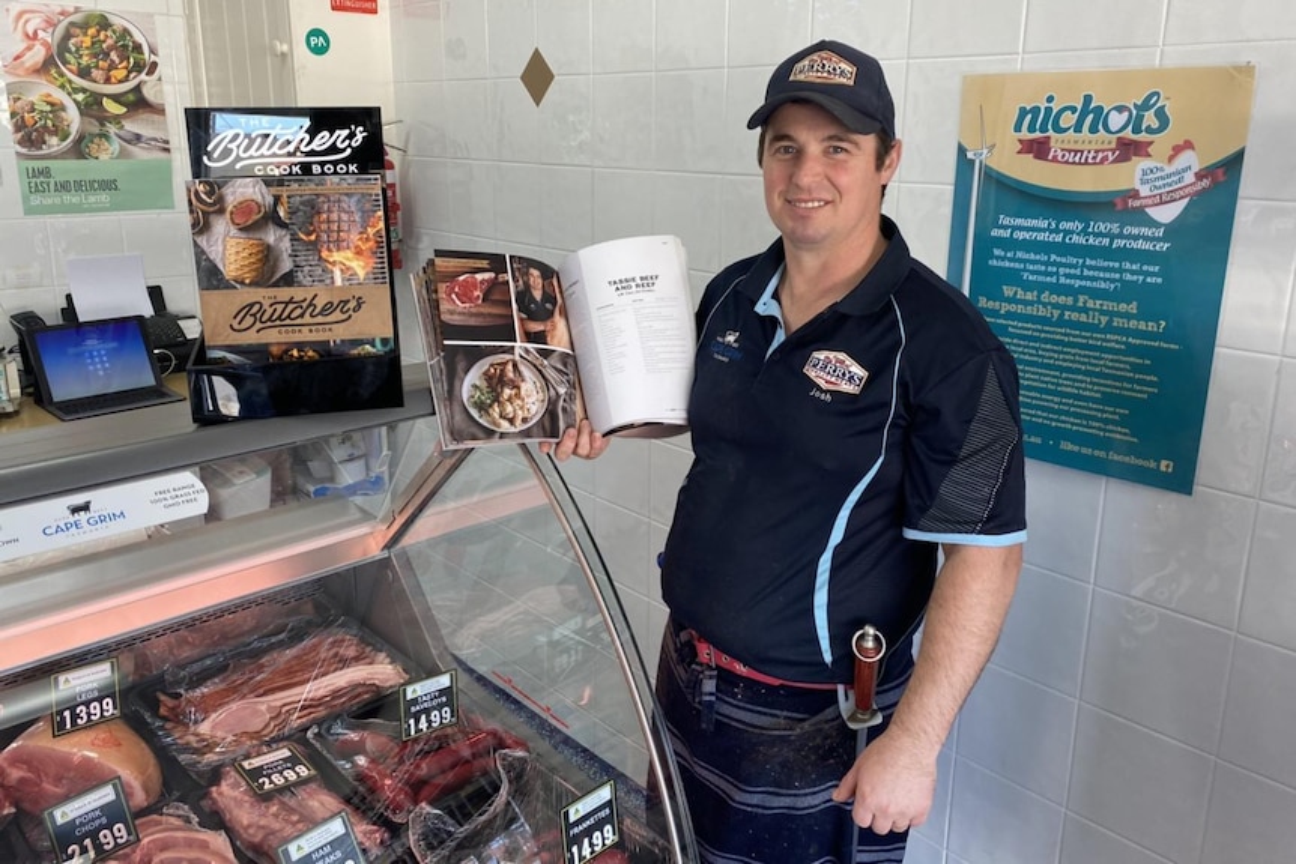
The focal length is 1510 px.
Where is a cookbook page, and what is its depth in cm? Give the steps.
Position in the image: (633, 334)
Edge pixels: (623, 239), (644, 436)
Apparent span = √((644 − 623)² + (436 − 239)²) = 198 px
Real span ≈ 23.3 cm
Distance = focal length × real span / apparent span = 1510 × 23.3 / 198 = 177.7 cm
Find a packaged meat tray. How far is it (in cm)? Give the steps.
Position in the image: (265, 693)
Edge pixels: (148, 726), (394, 651)
Apparent span = √((394 − 148)² + (726 − 651)²) = 257 px
Real span ≈ 29.1 cm
Distance = focal length × real span / apparent span = 1510 × 29.1 / 257 = 171.0 cm
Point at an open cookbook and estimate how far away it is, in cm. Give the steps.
Position in the image: (560, 341)
Edge pixels: (427, 350), (695, 335)
Apparent span = √((695 − 427)² + (350 − 335)²) = 268 px
Real span ≈ 30.9 cm
Distance = focal length × real span / apparent span = 1510 × 30.9 / 268 = 174.1 cm
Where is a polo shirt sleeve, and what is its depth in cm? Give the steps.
Position in the image: (967, 457)
Edge pixels: (958, 543), (981, 353)
Apparent span = √((981 − 958)² + (543 − 353)²) = 191 px
Real span ≈ 21.6 cm
Distance = focal length × real span / apparent span = 1510 × 21.6 / 191 = 170.8 cm
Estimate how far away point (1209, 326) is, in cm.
188.6
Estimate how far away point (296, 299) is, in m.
1.555
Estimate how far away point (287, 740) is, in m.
1.655
